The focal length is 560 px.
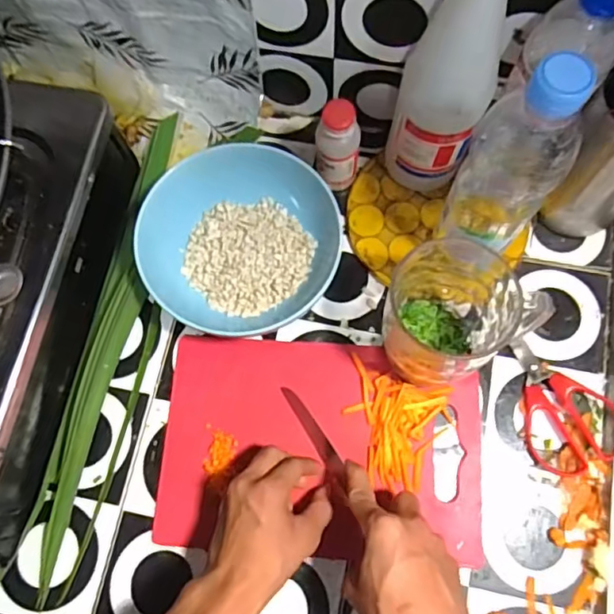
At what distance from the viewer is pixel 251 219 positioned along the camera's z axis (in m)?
0.52

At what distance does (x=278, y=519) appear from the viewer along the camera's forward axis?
15.78 inches

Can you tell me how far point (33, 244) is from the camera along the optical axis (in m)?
0.43

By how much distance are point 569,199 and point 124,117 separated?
0.45 meters

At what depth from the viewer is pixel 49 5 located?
49.8 cm

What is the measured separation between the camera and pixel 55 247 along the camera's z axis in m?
0.42

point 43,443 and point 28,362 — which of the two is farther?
point 43,443

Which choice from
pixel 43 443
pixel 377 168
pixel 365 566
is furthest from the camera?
pixel 377 168

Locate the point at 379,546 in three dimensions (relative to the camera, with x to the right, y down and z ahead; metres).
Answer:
(0.048, 0.160, 0.370)

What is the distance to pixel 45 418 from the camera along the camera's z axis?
18.22 inches

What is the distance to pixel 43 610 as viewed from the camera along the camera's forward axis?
0.45 meters

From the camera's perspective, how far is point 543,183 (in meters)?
0.37

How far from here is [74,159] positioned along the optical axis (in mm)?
448

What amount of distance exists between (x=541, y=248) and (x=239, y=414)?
1.072 feet

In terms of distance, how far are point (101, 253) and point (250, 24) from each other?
0.776 feet

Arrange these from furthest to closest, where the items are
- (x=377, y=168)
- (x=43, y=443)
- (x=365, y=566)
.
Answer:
(x=377, y=168)
(x=43, y=443)
(x=365, y=566)

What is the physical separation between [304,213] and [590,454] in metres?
0.33

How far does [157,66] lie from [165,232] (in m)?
0.18

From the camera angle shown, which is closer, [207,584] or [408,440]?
[207,584]

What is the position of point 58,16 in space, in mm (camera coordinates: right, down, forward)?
(-228, -267, 510)

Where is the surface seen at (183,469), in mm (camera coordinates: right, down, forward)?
(-107, 141, 483)

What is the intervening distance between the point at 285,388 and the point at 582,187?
1.023ft

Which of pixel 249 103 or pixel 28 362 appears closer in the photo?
pixel 28 362
